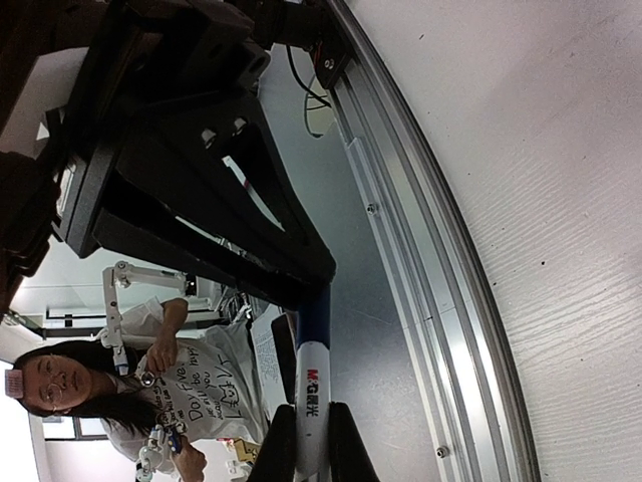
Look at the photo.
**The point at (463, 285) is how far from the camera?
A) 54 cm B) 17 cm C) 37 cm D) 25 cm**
D

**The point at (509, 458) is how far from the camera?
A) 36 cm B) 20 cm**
B

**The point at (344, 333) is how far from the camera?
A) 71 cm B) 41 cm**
B

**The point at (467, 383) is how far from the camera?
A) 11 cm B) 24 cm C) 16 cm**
B

